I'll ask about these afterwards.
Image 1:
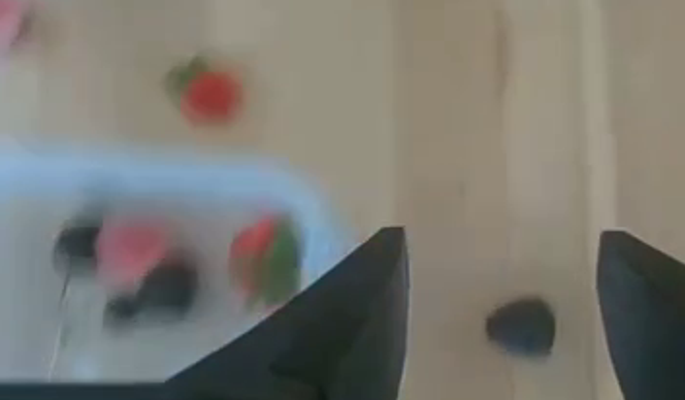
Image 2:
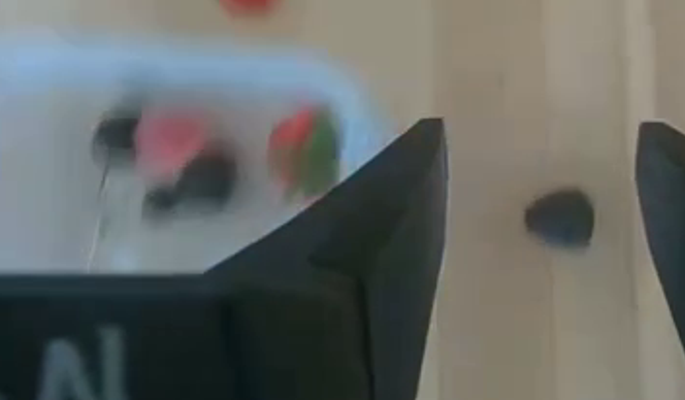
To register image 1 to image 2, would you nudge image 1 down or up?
Up.
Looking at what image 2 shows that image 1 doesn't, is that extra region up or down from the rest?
Down.
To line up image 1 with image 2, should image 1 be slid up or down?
Up.
